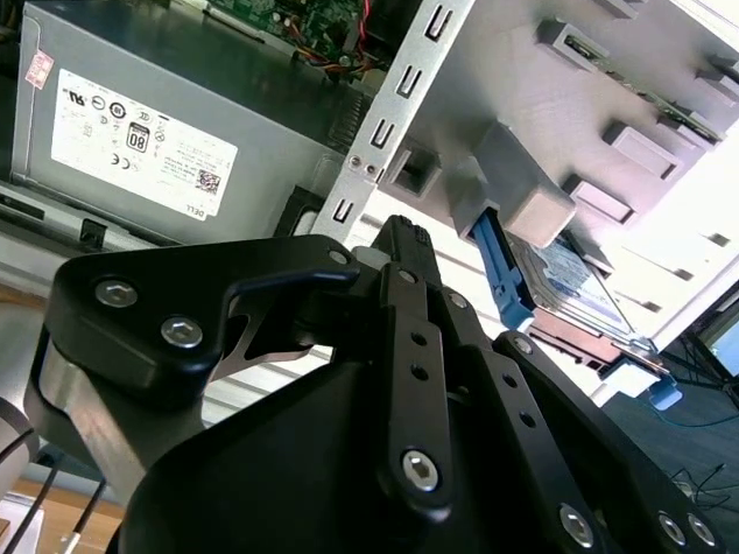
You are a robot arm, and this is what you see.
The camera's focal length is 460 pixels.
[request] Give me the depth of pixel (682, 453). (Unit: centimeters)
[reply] Roughly 174.0 centimeters.
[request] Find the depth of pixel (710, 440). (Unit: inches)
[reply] Roughly 66.9 inches.
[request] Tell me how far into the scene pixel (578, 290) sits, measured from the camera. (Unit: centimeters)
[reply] Roughly 29.3 centimeters.
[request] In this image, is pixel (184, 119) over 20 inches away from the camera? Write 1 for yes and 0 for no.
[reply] 0
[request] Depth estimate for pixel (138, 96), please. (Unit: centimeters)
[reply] Roughly 19.2 centimeters.
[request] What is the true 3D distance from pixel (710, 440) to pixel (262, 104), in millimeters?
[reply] Roughly 2101 millimeters.
